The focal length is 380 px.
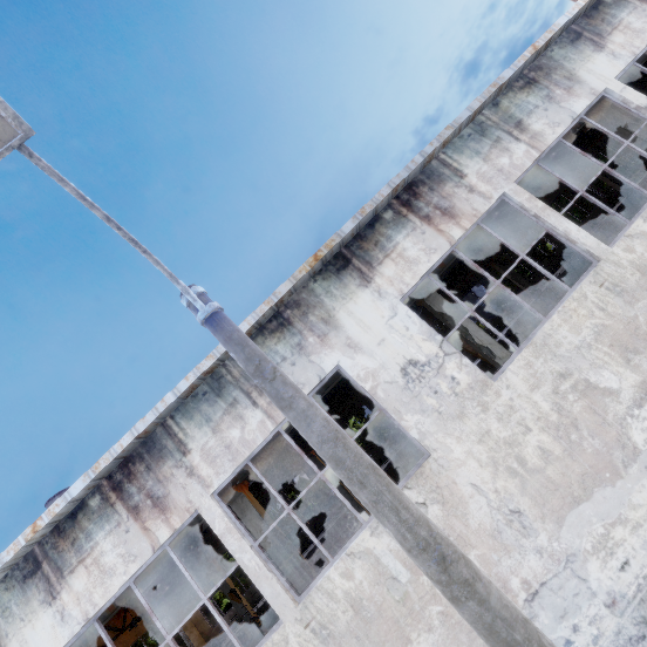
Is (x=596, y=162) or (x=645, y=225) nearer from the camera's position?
(x=645, y=225)

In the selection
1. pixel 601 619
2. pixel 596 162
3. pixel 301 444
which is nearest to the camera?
pixel 601 619

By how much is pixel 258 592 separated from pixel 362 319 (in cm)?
2318

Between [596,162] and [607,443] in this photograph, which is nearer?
[607,443]

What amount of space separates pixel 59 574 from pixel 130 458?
2.45m

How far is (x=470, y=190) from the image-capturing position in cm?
882

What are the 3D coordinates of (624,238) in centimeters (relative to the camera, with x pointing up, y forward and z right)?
(192, 803, 677)

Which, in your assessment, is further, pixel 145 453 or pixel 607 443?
pixel 145 453

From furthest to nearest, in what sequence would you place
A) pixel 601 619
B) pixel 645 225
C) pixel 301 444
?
pixel 301 444 > pixel 645 225 > pixel 601 619

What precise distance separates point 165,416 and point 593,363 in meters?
9.09

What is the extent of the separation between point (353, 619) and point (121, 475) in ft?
17.8

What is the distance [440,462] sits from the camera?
7471 millimetres

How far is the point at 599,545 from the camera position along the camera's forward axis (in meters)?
6.76

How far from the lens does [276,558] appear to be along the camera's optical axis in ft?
33.2

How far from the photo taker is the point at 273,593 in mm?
7339

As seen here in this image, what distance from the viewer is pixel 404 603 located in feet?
22.9

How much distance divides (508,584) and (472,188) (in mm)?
8254

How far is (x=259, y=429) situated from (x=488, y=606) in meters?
5.78

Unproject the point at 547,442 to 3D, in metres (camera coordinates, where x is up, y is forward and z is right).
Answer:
(-2.33, 7.28, 4.43)

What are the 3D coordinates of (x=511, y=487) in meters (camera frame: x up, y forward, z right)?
(-3.13, 7.18, 3.64)

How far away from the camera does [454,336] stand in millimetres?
12614

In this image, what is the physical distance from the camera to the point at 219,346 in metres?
8.25

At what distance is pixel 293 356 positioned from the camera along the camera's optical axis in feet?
27.6
